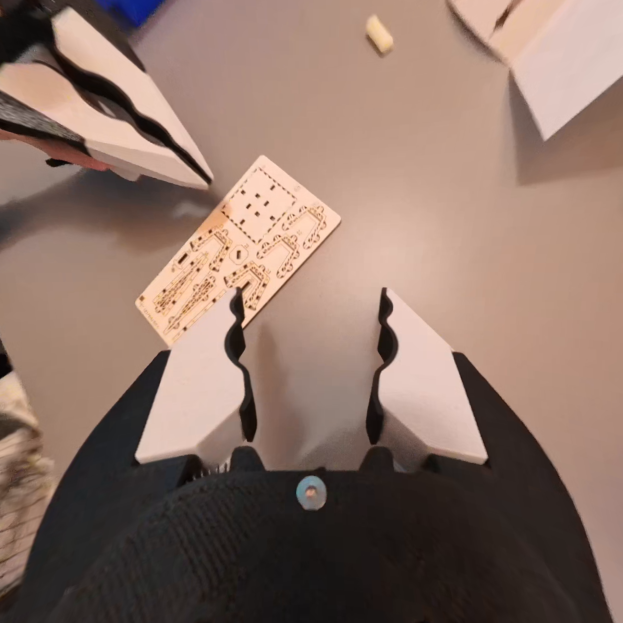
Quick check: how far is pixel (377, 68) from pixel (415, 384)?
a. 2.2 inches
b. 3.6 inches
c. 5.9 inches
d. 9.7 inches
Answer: d. 9.7 inches
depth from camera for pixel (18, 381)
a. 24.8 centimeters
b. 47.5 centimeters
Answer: a. 24.8 centimeters
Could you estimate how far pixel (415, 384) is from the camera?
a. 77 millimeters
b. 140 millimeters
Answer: a. 77 millimeters
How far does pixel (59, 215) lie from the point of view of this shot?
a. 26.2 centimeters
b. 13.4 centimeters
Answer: a. 26.2 centimeters
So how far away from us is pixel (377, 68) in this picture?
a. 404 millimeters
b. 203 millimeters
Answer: b. 203 millimeters
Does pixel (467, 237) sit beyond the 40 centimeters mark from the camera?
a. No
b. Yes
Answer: a. No
